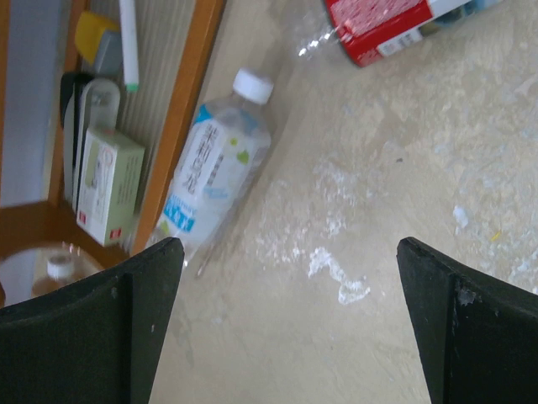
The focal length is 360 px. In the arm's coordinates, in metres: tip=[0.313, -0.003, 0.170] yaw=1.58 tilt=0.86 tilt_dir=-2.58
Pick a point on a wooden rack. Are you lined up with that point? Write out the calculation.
Wooden rack: at (15, 229)
Where the gripper would land if it went straight down: (397, 192)
Error right in the image ≈ -0.404 m
Error up in the image ≈ -0.059 m
Image right, in the arm's axes = (cos(yaw), sin(yaw)) = (cos(1.58), sin(1.58)) = (-0.009, 1.000)
Image up, in the arm's axes = (-sin(yaw), cos(yaw)) = (-1.000, -0.009)
Move = error right · image right + error up · image up = -0.404 · (-0.009, 1.000) + (-0.059) · (-1.000, -0.009) = (0.063, -0.403) m
New position = tip + move = (0.313, -0.003) + (0.063, -0.403) = (0.376, -0.406) m
Distance to move = √(0.063² + (-0.403)²) = 0.408 m
Lined up (within 0.02 m)? 0.408 ≥ 0.02, so no
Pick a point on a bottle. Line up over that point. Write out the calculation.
Bottle: at (228, 142)
Where the gripper would land if it went straight down: (397, 192)
Error right in the image ≈ -0.115 m
Error up in the image ≈ 0.038 m
Image right, in the arm's axes = (cos(yaw), sin(yaw)) = (cos(1.58), sin(1.58)) = (-0.009, 1.000)
Image up, in the arm's axes = (-sin(yaw), cos(yaw)) = (-1.000, -0.009)
Move = error right · image right + error up · image up = -0.115 · (-0.009, 1.000) + 0.038 · (-1.000, -0.009) = (-0.037, -0.115) m
New position = tip + move = (0.313, -0.003) + (-0.037, -0.115) = (0.276, -0.118) m
Distance to move = √((-0.037)² + (-0.115)²) = 0.121 m
Lined up before moving (within 0.02 m)? 0.121 ≥ 0.02, so no
